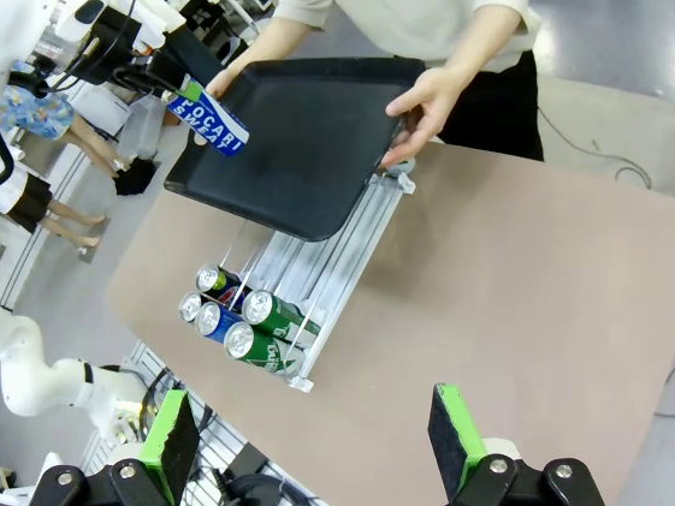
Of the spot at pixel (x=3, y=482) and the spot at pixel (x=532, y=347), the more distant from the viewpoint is the spot at pixel (x=3, y=482).
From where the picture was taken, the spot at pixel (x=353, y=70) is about 612 mm away.
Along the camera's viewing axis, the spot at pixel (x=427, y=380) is 571 mm out.
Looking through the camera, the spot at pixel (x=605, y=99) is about 1547 mm away.
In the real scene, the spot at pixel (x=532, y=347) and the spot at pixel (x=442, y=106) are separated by 331 mm, point to point.
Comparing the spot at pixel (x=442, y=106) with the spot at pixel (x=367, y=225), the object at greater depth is the spot at pixel (x=367, y=225).
